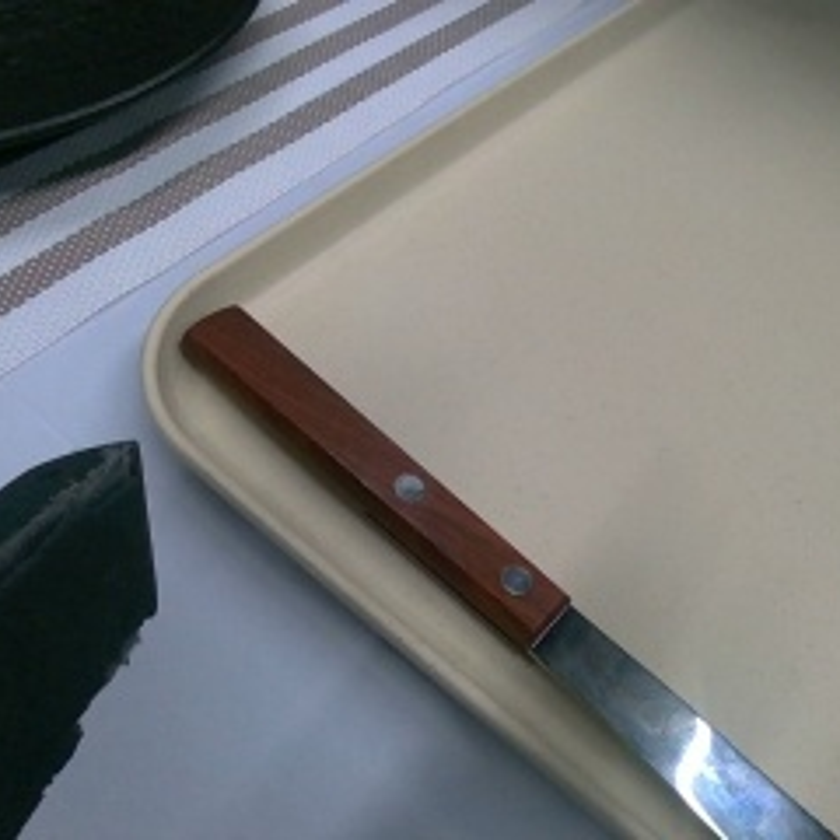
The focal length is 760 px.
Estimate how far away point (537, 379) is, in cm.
18.3
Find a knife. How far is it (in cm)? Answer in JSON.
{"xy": [453, 544], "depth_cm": 14.4}
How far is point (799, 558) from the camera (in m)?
0.165
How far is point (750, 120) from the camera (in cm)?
26.1
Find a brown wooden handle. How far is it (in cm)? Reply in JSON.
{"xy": [232, 348], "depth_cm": 16.5}
